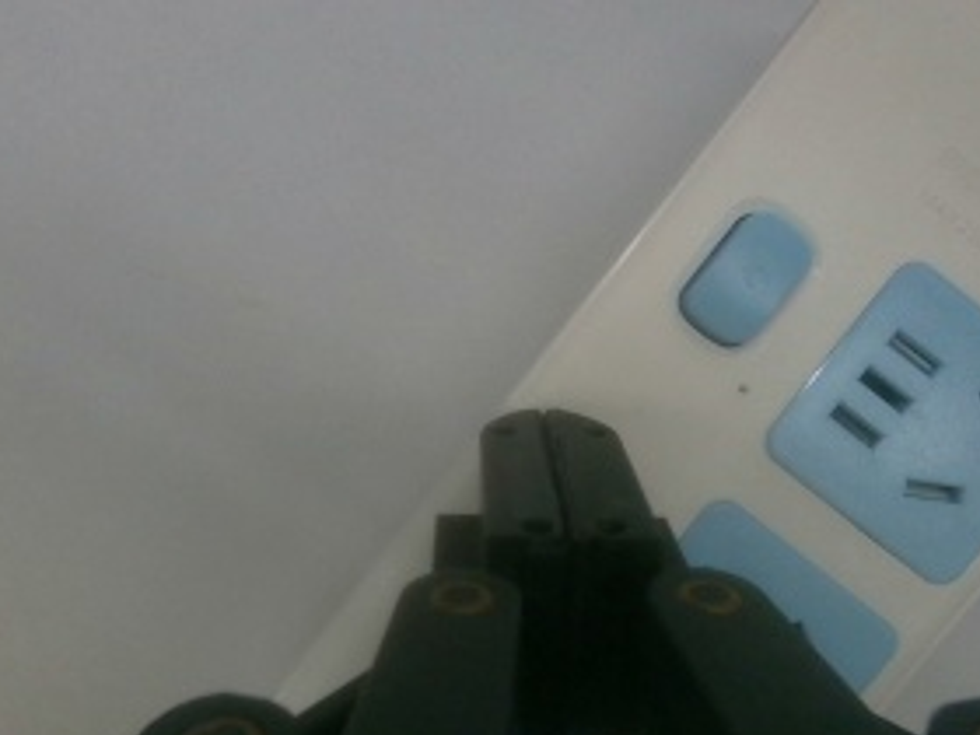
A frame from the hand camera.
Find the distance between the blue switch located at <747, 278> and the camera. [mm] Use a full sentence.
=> Relative to the camera, the blue switch located at <747, 278> sits at a depth of 106 millimeters.
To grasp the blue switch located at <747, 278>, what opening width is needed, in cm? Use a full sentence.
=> The width across the blue switch located at <747, 278> works out to 1.3 centimeters.
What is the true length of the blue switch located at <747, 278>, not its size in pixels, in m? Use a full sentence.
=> The maximum extent of the blue switch located at <747, 278> is roughly 0.019 meters.
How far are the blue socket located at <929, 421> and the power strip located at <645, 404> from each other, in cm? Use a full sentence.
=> The direct distance between the blue socket located at <929, 421> and the power strip located at <645, 404> works out to 4.0 centimeters.
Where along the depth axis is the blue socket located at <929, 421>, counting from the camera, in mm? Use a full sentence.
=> The blue socket located at <929, 421> lies at roughly 107 millimeters from the camera.
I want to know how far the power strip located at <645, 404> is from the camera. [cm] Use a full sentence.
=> Looking through the camera, the power strip located at <645, 404> is about 10.9 centimeters away.
